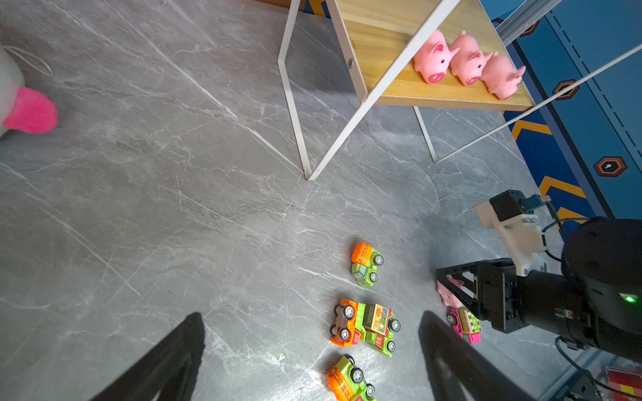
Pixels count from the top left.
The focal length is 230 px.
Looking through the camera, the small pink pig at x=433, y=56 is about 8 inches away.
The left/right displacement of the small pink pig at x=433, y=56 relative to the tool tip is 4 inches to the right.
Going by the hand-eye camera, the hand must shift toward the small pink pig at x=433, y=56 up.
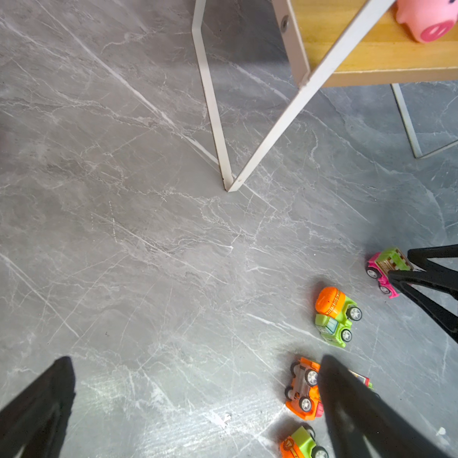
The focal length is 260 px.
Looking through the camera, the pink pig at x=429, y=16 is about 6 inches away.
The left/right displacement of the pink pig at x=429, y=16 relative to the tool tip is 5 inches to the right.
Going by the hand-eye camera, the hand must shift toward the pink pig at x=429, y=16 up.
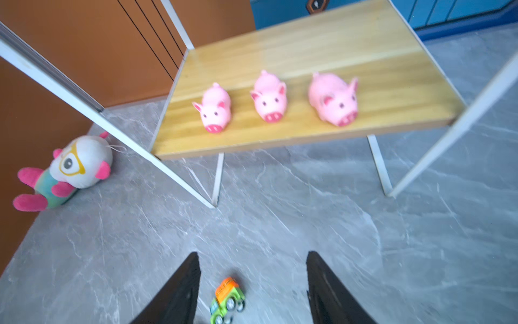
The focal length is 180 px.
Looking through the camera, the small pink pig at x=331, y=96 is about 6 inches away.
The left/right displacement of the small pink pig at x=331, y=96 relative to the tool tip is 2 inches to the right.
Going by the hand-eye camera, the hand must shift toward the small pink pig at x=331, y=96 up.
